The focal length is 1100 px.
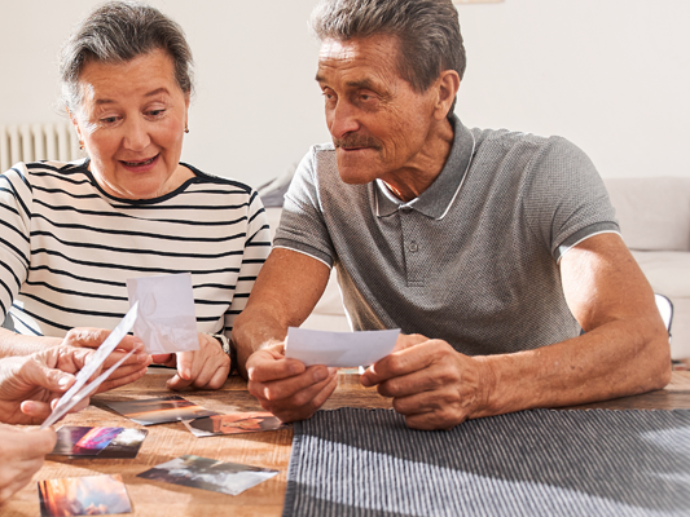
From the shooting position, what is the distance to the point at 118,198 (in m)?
1.72

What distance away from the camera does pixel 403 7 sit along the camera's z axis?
1447 millimetres

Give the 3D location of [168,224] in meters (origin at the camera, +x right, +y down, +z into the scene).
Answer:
(-0.27, -0.05, 1.72)

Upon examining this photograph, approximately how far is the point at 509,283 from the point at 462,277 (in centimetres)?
7

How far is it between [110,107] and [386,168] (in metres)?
0.40

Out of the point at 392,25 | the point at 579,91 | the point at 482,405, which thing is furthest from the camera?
the point at 579,91

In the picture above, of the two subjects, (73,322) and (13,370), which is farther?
(73,322)

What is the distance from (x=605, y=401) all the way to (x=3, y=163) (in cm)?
449

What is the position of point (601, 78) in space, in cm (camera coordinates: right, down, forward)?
(111, -78, 468)

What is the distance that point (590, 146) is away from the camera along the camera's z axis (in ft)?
15.7

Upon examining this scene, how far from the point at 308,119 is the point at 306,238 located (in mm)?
3487

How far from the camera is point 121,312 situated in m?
1.70

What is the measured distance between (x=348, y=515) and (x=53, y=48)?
4674 mm

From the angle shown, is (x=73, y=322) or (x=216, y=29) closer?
(x=73, y=322)

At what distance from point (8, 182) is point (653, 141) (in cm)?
346

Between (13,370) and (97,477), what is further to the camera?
(13,370)

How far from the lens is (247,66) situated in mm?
5075

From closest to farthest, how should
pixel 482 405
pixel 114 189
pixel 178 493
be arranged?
pixel 178 493 → pixel 482 405 → pixel 114 189

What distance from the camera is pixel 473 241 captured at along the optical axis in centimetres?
159

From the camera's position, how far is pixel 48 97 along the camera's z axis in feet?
17.2

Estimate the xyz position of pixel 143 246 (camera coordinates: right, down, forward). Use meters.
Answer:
(-0.31, -0.02, 1.71)

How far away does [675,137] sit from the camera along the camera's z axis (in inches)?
178

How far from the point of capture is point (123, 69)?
1.56 metres
